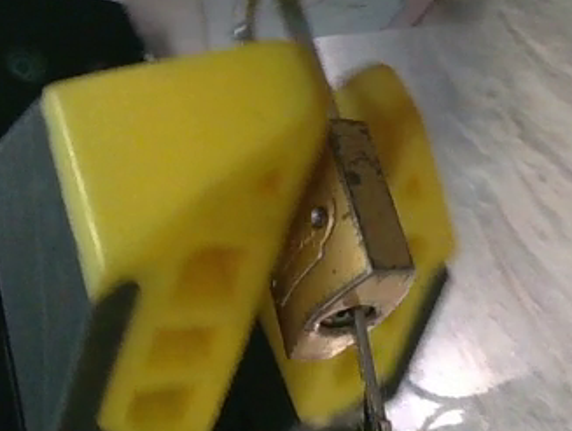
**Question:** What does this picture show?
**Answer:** A brass-coloured padlock is held between yellow gripper fingers, with a thin metal piece at its keyhole, above a shiny, streaky grey surface.

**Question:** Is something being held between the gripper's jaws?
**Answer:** Yes, it is.

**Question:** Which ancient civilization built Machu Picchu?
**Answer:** The Inca built Machu Picchu in the 15th century.

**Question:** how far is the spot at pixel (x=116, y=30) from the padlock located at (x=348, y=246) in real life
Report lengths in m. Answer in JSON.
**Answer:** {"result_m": 0.110}

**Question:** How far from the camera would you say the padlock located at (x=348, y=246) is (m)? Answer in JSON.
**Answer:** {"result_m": 0.088}

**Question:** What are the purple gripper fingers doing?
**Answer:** The fingers are yellow, not purple; they're gripping a padlock.

